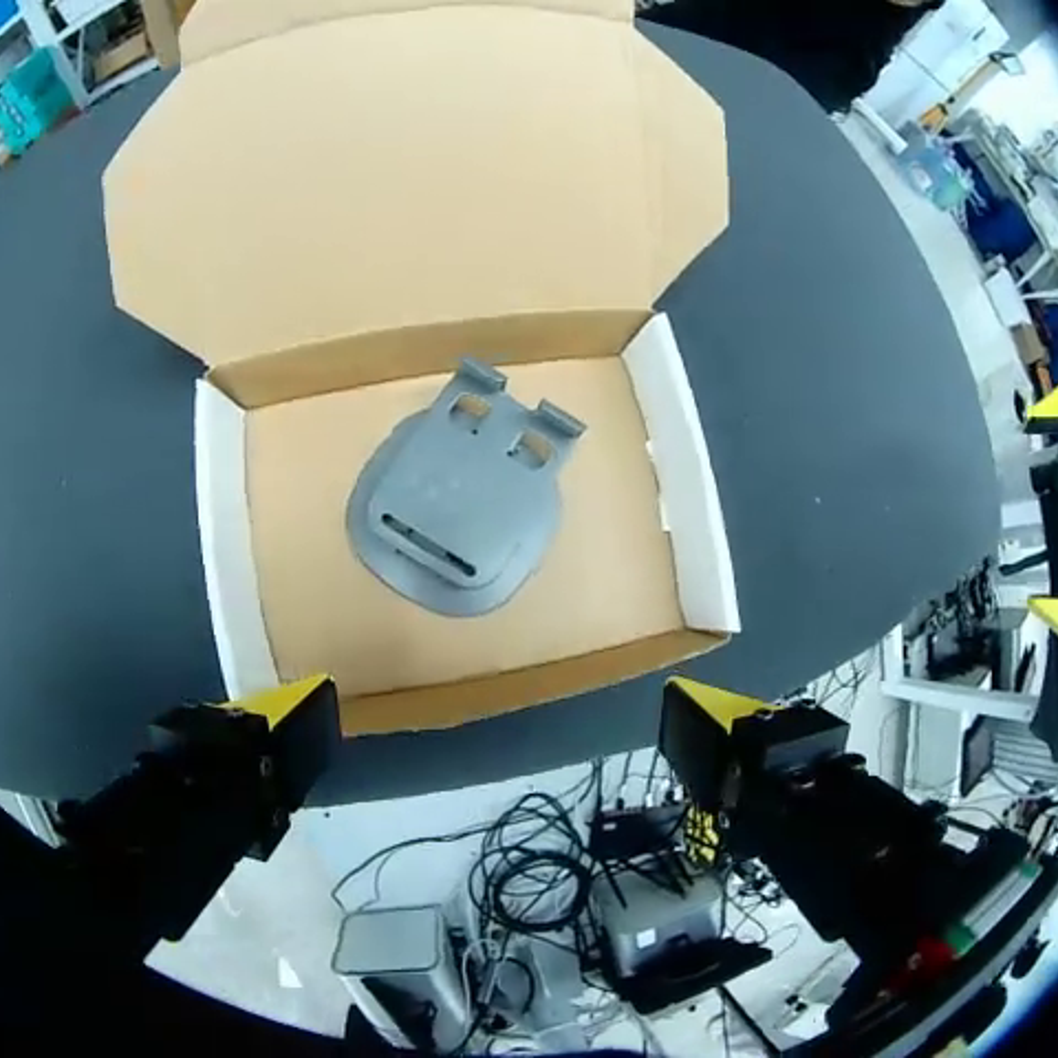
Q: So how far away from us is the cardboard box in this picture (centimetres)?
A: 18.5
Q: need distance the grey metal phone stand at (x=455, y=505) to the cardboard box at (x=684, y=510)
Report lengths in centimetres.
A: 9.5
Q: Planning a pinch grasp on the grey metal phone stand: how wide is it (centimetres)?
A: 8.3
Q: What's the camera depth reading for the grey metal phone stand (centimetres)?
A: 17.9
